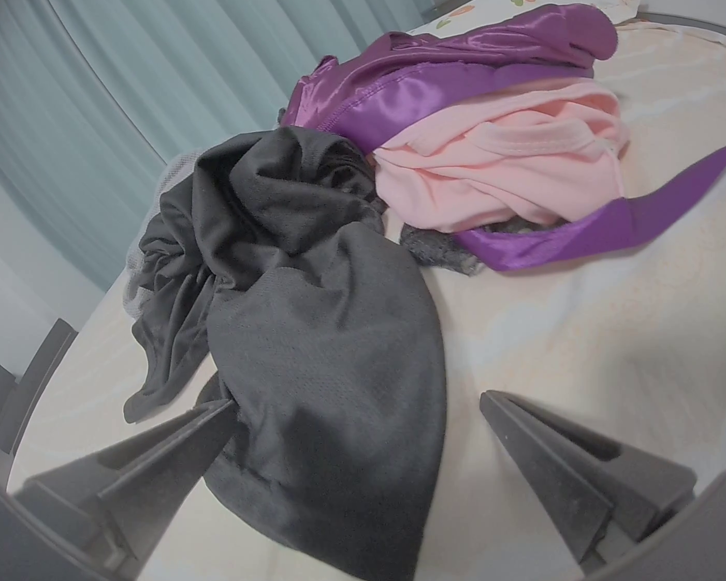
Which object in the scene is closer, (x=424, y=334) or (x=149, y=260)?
(x=424, y=334)

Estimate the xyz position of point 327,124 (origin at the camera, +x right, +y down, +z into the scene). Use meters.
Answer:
(-0.024, -0.115, 0.164)

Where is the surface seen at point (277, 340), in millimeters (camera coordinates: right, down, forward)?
(-38, 23, 118)

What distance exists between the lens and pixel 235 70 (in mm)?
934

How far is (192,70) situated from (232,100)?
264 millimetres

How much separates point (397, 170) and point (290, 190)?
0.218 feet

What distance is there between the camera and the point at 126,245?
156.0cm

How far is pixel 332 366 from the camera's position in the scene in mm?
100

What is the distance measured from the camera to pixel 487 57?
0.12m

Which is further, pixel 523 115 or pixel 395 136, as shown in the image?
pixel 395 136

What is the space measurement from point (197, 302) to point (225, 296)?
0.06m

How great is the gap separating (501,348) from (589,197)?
0.228 ft

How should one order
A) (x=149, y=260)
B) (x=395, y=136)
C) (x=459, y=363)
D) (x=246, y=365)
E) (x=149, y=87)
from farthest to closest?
(x=149, y=87) > (x=149, y=260) > (x=395, y=136) > (x=246, y=365) > (x=459, y=363)

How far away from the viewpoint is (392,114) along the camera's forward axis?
0.14 meters

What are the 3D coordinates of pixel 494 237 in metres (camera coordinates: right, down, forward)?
(0.054, -0.021, 0.104)

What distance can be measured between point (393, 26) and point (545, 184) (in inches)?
56.27

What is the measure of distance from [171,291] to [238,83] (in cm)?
131.1

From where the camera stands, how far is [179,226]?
0.20 meters

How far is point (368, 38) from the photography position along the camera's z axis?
3.027 ft

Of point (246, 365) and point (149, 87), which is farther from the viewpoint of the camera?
point (149, 87)

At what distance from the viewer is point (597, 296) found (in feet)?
0.26

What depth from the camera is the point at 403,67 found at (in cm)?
13.4

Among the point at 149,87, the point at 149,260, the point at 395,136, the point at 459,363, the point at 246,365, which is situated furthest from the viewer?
the point at 149,87
